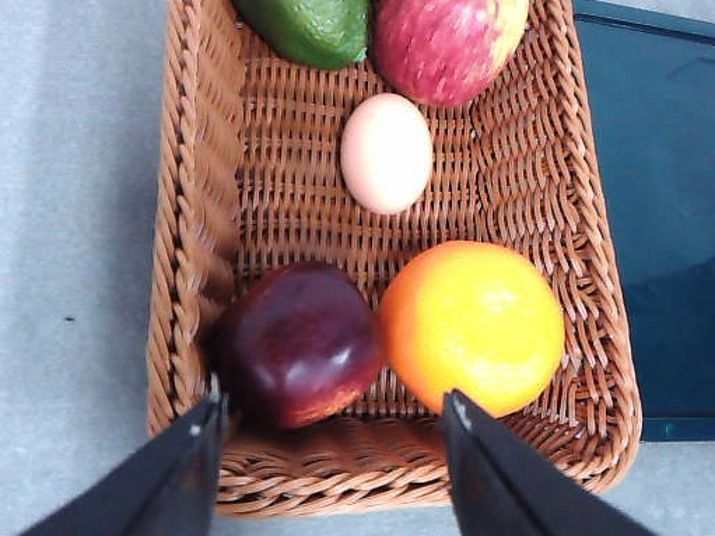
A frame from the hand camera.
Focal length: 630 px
nearer item, the spot at 325,45 vs the spot at 335,286: The spot at 335,286
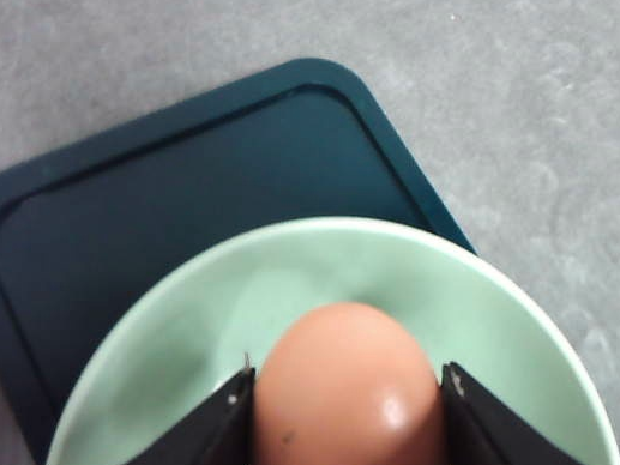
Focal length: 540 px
nearer item, the spot at 198,302 vs the spot at 343,445: The spot at 343,445
